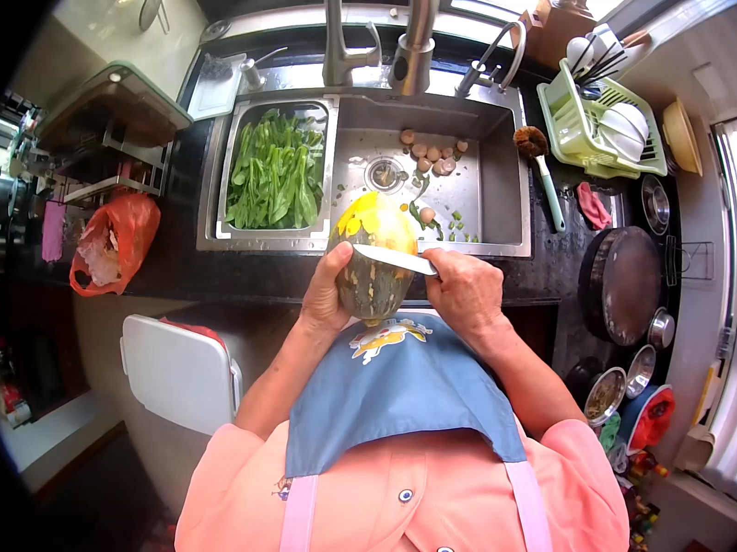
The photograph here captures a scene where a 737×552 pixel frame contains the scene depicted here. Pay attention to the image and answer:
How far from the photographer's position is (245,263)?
0.544 m

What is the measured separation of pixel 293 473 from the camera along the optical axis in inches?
7.42

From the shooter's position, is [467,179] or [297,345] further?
[467,179]

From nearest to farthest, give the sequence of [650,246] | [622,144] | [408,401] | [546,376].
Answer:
[408,401] → [546,376] → [622,144] → [650,246]

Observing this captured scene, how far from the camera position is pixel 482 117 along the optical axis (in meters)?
0.626

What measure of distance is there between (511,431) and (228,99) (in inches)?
30.84

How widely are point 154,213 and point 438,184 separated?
29.78 inches

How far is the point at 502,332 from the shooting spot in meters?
0.317

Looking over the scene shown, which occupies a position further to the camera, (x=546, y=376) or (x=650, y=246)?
(x=650, y=246)

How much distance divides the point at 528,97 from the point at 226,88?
2.454 ft

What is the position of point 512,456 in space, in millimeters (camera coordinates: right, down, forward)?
(116, 155, 180)

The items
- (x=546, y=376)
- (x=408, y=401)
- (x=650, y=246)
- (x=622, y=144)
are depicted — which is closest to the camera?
(x=408, y=401)

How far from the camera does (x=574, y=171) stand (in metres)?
0.561

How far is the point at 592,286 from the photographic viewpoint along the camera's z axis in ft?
1.839

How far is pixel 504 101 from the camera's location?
553 mm

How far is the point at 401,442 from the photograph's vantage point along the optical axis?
20.7 cm

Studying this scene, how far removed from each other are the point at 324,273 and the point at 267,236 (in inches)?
11.24

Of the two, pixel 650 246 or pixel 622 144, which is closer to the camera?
pixel 622 144

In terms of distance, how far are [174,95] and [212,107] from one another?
0.370ft

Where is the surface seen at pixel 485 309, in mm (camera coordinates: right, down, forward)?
(139, 41, 317)

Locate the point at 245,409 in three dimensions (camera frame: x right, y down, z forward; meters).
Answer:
(-0.186, 0.196, 0.358)

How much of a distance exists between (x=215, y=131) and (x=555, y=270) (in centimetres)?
87.2

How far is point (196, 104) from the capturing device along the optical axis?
510 millimetres
